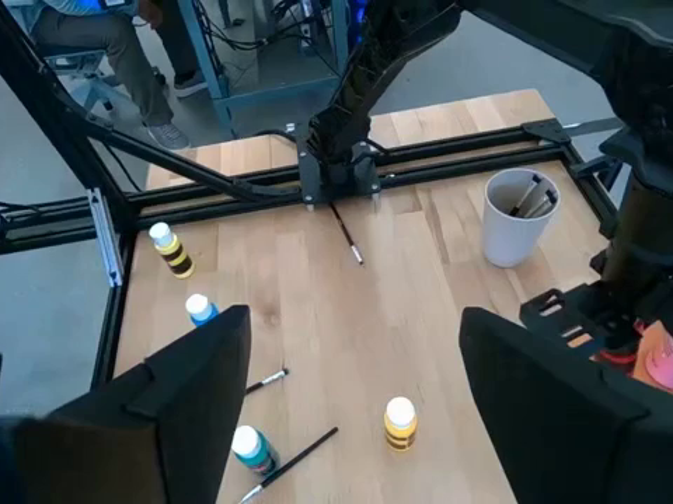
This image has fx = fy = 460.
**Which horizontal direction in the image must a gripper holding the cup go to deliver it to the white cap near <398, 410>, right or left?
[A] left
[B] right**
A

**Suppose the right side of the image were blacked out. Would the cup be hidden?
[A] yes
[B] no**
A

